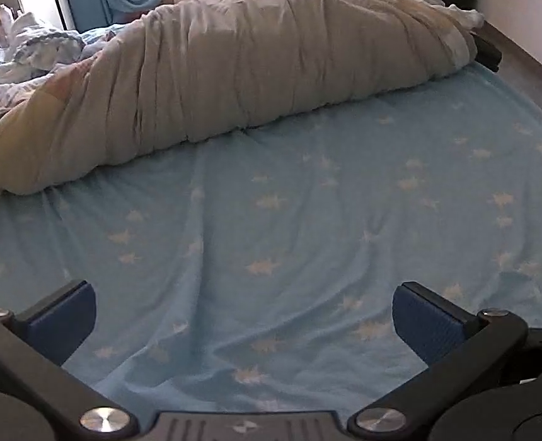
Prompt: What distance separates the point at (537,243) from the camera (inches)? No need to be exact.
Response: Roughly 23 in from the viewpoint.

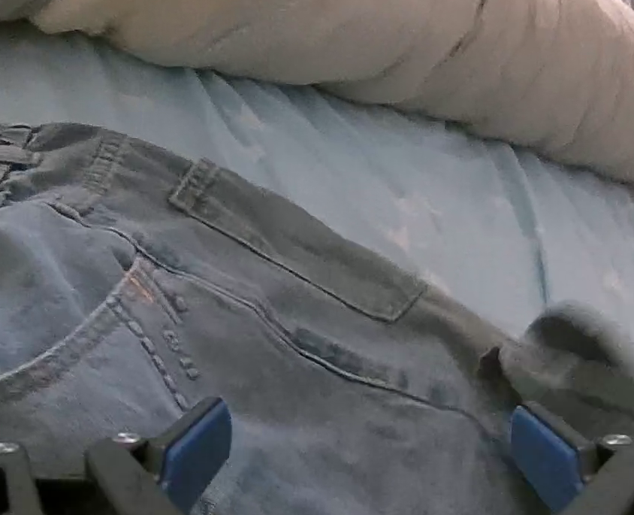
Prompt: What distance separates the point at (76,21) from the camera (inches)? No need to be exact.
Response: Roughly 16 in from the viewpoint.

